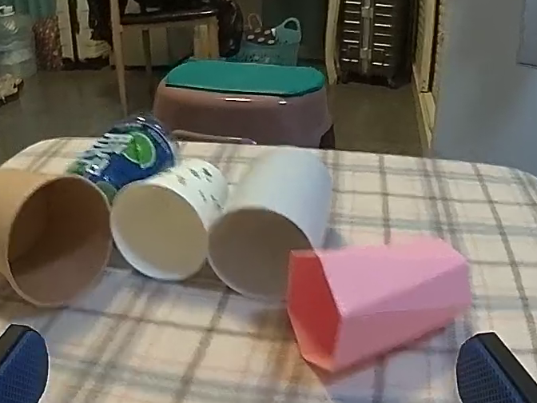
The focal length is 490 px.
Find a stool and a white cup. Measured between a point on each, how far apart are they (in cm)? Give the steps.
Stool: at (204, 97), depth ≈ 85.9 cm
White cup: at (164, 217), depth ≈ 32.1 cm
Gap across the image ≈ 18.1 cm
Depth gap = 85.9 − 32.1 = 53.8 cm
Straight-line distance = √(gap across the image² + depth gap²) = √(18.1² + 53.8²) = 56.8 cm
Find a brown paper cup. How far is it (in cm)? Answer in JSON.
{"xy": [44, 234], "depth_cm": 36.3}
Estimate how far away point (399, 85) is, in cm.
243.0
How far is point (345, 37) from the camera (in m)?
2.338
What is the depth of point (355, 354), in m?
0.242
